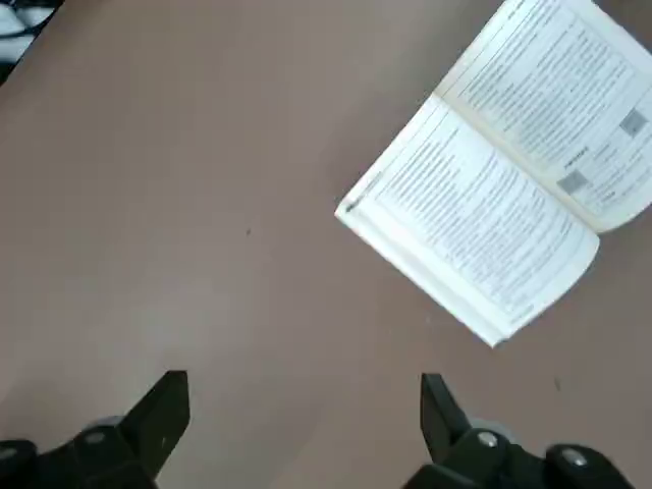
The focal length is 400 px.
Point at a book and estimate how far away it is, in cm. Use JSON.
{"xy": [498, 195], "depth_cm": 39.9}
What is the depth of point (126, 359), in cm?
45.4
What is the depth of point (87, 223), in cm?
43.4
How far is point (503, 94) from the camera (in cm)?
39.7
